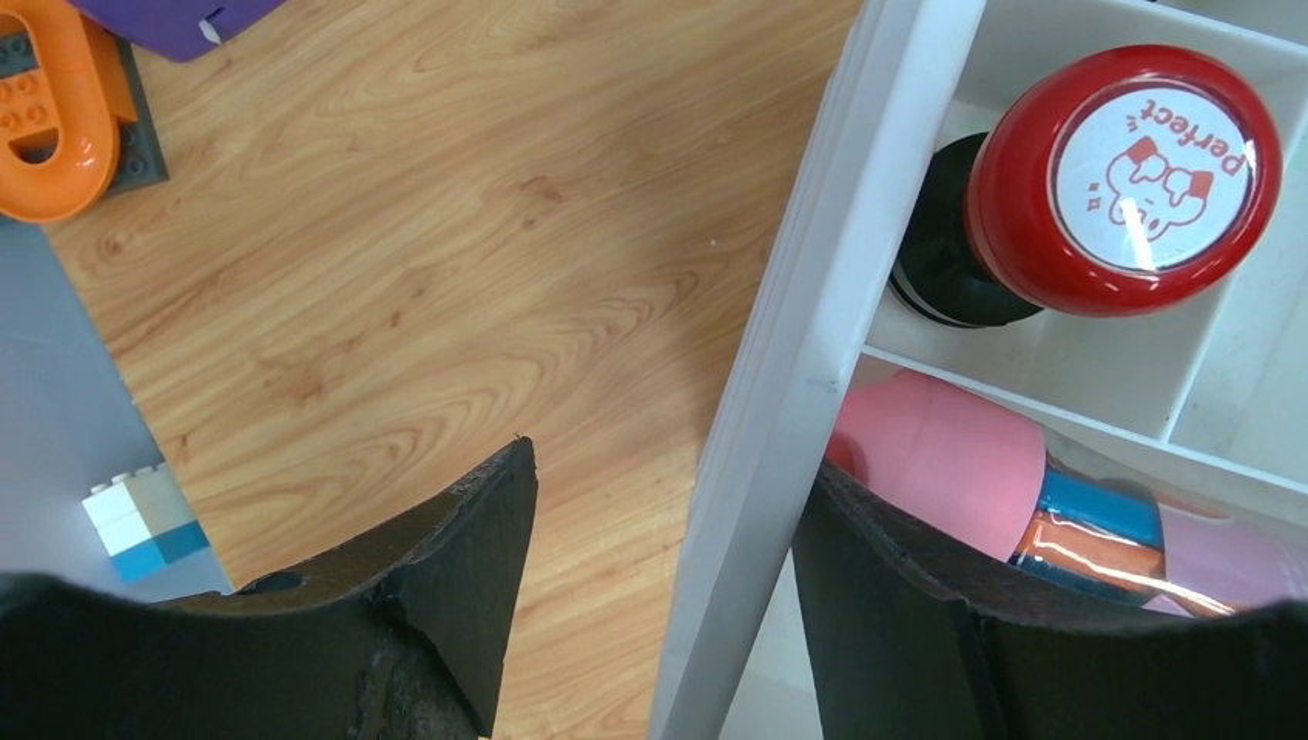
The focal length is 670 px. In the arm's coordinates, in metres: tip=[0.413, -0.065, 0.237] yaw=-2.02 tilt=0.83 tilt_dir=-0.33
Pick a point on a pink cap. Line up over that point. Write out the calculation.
Pink cap: at (941, 450)
Spot straight below the gripper: (714, 380)
Offset right in the picture ≈ 0.056 m
Offset up in the picture ≈ 0.005 m, ignoring height (the point only appears below the landing spot because of the viewpoint)
Picture right, in the arm's axes = (cos(yaw), sin(yaw)) = (cos(-2.02), sin(-2.02)) = (-0.434, -0.901)
Picture up, in the arm's axes = (-sin(yaw), cos(yaw)) = (0.901, -0.434)
Move = offset right * picture right + offset up * picture up = 0.056 * (-0.434, -0.901) + 0.005 * (0.901, -0.434) = (-0.020, -0.053) m
Target = tip + move = (0.413, -0.065) + (-0.020, -0.053) = (0.393, -0.118) m
Distance to move = sqrt((-0.020)^2 + (-0.053)^2) = 0.057 m
Lined up to begin with (within 0.02 m)? 0.057 >= 0.02, so no
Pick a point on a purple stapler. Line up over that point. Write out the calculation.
Purple stapler: at (179, 37)
Spot straight below the gripper: (714, 380)
Offset right in the picture ≈ -0.293 m
Offset up in the picture ≈ 0.183 m
Picture right, in the arm's axes = (cos(yaw), sin(yaw)) = (cos(-2.02), sin(-2.02)) = (-0.434, -0.901)
Picture up, in the arm's axes = (-sin(yaw), cos(yaw)) = (0.901, -0.434)
Move = offset right * picture right + offset up * picture up = -0.293 * (-0.434, -0.901) + 0.183 * (0.901, -0.434) = (0.292, 0.185) m
Target = tip + move = (0.413, -0.065) + (0.292, 0.185) = (0.705, 0.120) m
Distance to move = sqrt(0.292^2 + 0.185^2) = 0.346 m
Lined up to begin with (within 0.02 m)? 0.346 >= 0.02, so no
